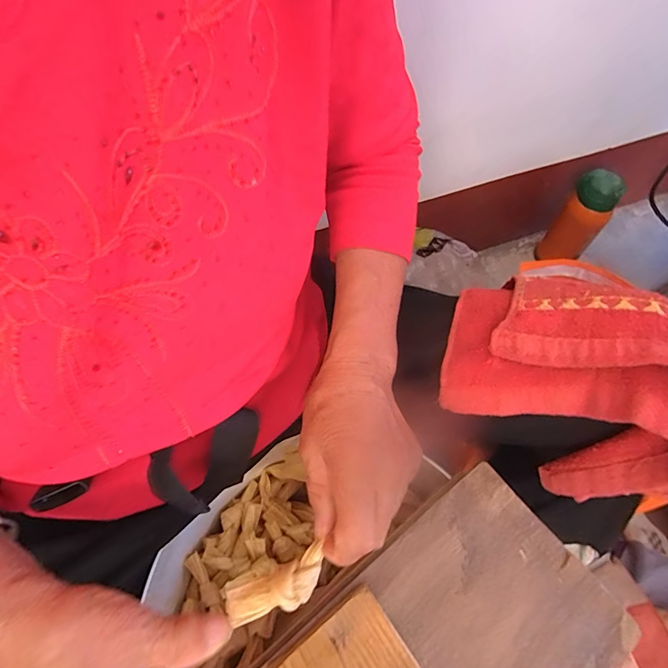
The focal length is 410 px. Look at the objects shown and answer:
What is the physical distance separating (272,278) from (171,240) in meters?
0.066

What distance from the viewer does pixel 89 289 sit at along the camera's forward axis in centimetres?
17.7

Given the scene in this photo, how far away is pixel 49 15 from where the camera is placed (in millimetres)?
117

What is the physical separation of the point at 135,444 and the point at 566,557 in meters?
0.331

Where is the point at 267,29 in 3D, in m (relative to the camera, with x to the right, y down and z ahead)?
(-0.027, -0.125, 0.168)

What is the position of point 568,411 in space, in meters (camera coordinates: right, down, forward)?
(0.167, 0.055, 0.292)

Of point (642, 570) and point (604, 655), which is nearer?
point (604, 655)

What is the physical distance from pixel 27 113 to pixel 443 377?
29.1 cm

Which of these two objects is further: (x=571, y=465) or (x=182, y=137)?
(x=571, y=465)

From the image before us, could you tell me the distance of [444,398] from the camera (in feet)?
1.073

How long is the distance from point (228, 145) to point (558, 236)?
2.722 feet

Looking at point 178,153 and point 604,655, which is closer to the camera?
point 178,153

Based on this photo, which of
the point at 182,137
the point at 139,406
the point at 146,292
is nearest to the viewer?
the point at 182,137

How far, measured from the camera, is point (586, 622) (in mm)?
304

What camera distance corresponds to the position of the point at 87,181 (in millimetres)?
149

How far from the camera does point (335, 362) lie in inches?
11.09

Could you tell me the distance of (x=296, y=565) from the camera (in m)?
0.261

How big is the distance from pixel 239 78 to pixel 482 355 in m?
0.248

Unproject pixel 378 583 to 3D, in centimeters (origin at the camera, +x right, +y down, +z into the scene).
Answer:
(3.4, 19.3, 31.7)

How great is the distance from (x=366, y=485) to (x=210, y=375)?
11.4 centimetres

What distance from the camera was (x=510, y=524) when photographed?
336 mm

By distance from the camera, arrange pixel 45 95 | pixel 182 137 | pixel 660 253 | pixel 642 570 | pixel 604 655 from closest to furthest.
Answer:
pixel 45 95
pixel 182 137
pixel 604 655
pixel 642 570
pixel 660 253

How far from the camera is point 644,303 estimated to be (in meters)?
0.286
